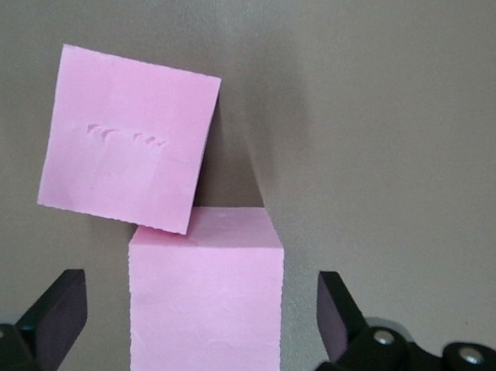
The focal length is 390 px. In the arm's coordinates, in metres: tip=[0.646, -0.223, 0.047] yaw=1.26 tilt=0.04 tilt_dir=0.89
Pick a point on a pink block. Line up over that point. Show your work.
Pink block: at (206, 287)
Going straight down, the gripper lands at: (201, 293)
Error right in the image ≈ 0.003 m
Error up in the image ≈ 0.005 m
Image right, in the arm's axes = (cos(yaw), sin(yaw)) = (cos(1.26), sin(1.26)) = (0.306, 0.952)
Image up, in the arm's axes = (-sin(yaw), cos(yaw)) = (-0.952, 0.306)
Move = error right * image right + error up * image up = 0.003 * (0.306, 0.952) + 0.005 * (-0.952, 0.306) = (-0.004, 0.004) m
New position = tip + move = (0.646, -0.223) + (-0.004, 0.004) = (0.642, -0.219) m
Length of the move = sqrt((-0.004)^2 + 0.004^2) = 0.006 m
Lined up before moving (within 0.02 m)? 0.006 < 0.02, so yes
